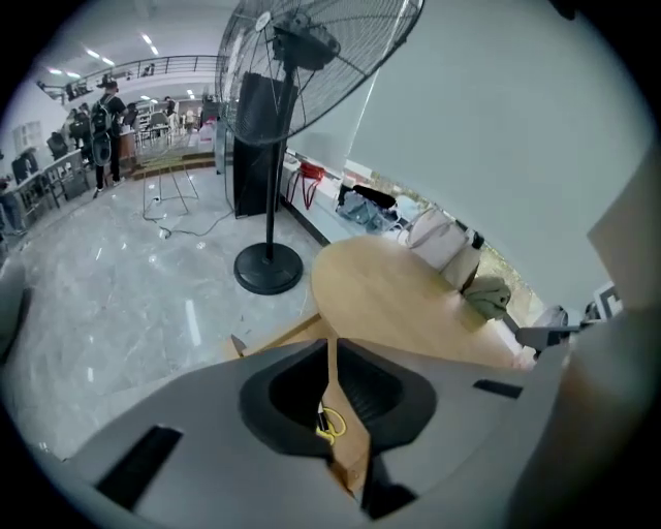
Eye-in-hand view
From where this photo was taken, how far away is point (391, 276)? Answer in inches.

Depth: 17.5 inches.

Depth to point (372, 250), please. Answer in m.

Looks like 0.514 meters.

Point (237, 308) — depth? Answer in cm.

Somewhere near 67.1 centimeters.

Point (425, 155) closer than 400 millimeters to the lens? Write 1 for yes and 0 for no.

0

